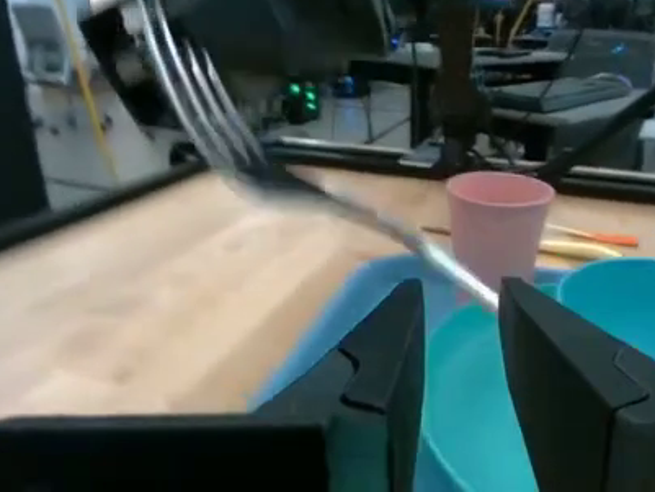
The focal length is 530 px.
(1) Which vertical edge of the picture, left or right, is nearest to the pink cup?
Solution: right
(2) Seen from the camera, to align the gripper with the pink cup, should I move the pink cup right or left?
Solution: left
